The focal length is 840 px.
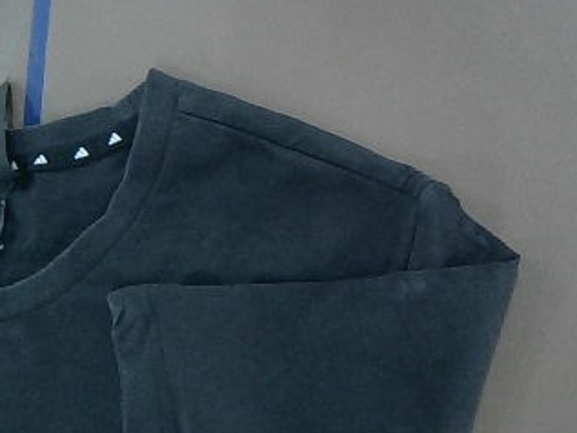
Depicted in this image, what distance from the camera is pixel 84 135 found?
400 millimetres

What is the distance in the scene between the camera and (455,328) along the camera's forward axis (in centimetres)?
31.5

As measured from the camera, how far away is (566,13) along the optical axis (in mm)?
327

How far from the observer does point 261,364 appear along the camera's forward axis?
344mm

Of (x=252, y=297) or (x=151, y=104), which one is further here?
(x=151, y=104)

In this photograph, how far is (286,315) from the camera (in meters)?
0.347

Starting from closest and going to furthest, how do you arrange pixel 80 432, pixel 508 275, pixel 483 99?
pixel 508 275
pixel 483 99
pixel 80 432

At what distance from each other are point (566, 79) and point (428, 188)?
70 mm

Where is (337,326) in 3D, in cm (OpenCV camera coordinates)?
(2.0, 4.4, 33.8)

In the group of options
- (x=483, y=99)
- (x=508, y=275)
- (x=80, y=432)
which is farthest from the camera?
(x=80, y=432)

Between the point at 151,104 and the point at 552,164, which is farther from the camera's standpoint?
the point at 151,104

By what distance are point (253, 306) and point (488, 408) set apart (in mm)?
104

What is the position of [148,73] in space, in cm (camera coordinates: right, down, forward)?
(-6.2, -6.4, 38.7)

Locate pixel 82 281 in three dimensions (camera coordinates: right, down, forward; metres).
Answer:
(-0.092, 0.029, 0.390)

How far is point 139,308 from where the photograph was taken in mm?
372

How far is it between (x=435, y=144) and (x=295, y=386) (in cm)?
11.4

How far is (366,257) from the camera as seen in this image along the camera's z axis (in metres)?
0.341

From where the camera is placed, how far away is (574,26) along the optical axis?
0.325m

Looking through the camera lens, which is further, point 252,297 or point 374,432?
point 252,297

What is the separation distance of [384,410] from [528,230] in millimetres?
90

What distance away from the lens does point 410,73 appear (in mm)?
350

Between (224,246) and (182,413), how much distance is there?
7.2cm

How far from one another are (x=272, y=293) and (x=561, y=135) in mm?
133
